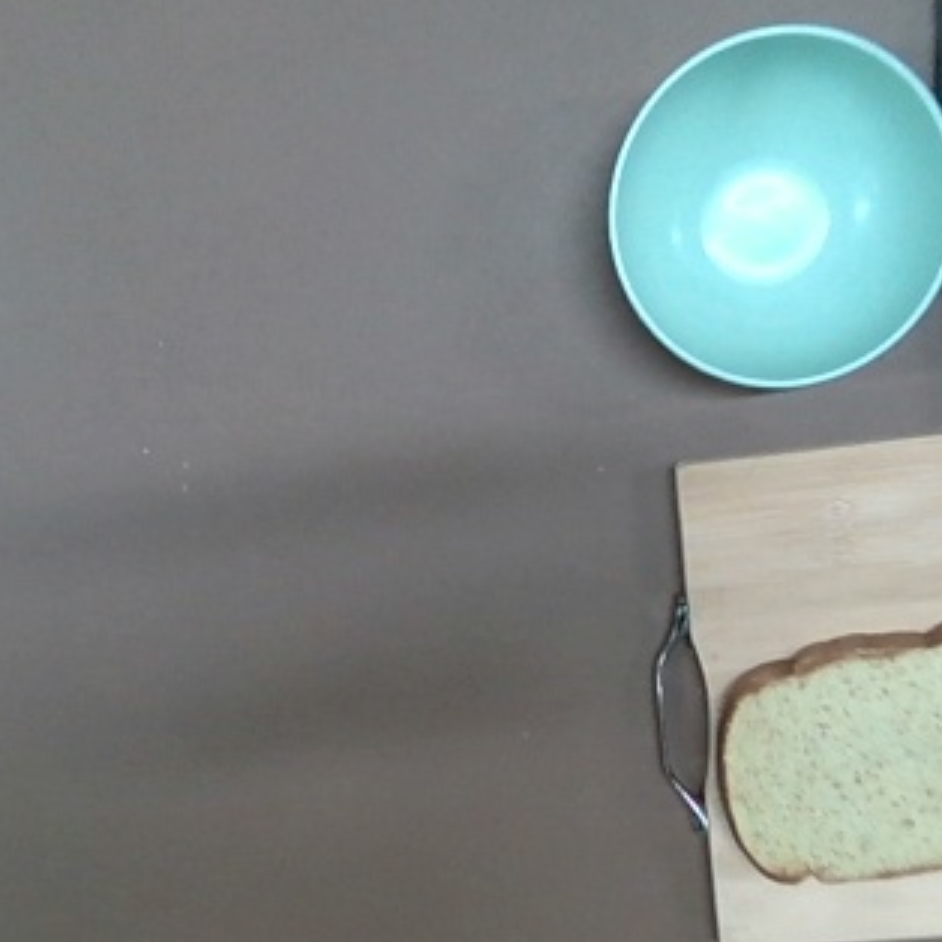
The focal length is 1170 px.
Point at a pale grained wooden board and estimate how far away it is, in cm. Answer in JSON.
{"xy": [886, 535], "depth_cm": 50.8}
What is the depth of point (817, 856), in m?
0.539
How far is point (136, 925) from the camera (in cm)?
58.8
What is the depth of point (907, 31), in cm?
47.0
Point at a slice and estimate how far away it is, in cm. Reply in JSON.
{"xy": [877, 754], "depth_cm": 52.4}
